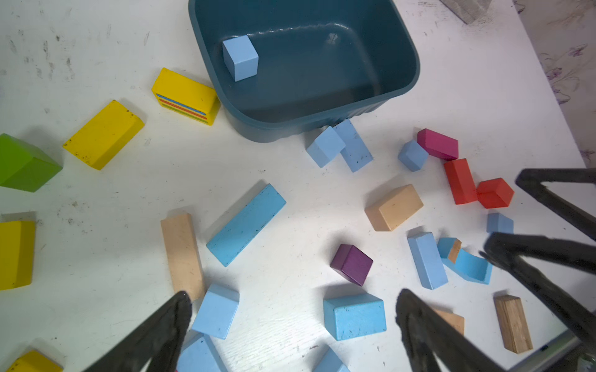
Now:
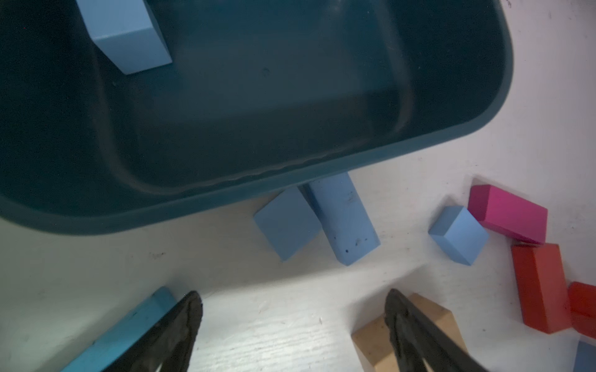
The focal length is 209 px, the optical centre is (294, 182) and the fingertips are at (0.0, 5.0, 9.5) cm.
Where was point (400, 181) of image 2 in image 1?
[378, 130]
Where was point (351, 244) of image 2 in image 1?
[359, 158]
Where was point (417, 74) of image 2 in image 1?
[380, 75]
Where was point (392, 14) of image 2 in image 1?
[363, 44]
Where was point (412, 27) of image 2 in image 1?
[375, 51]
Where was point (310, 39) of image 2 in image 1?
[322, 58]
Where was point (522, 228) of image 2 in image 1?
[446, 150]
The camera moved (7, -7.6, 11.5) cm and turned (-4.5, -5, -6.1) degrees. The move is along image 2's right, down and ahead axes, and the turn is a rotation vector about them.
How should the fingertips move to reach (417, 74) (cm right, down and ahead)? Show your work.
Match in image 1: (380, 75)
Lens distortion: small, but non-square pixels can throw off triangulation
Depth: about 16.2 cm
Right of the camera: about 9.5 cm
Down from the camera: about -7.9 cm
From the fingertips = (right, down, depth) - fingertips = (9.5, -7.9, 16.2) - (0.0, 5.0, 9.5) = (9.5, -12.9, 6.7) cm
Between the fingers? no
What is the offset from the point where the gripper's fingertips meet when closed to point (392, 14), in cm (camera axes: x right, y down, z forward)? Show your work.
Match in image 1: (363, 44)
Lens distortion: small, but non-square pixels can throw off triangulation
Depth: about 16.7 cm
Right of the camera: about 7.9 cm
Down from the camera: about -12.7 cm
From the fingertips = (right, down, depth) - fingertips = (7.9, -12.7, 16.7) - (0.0, 5.0, 9.5) = (7.9, -17.7, 7.2) cm
Between the fingers? no
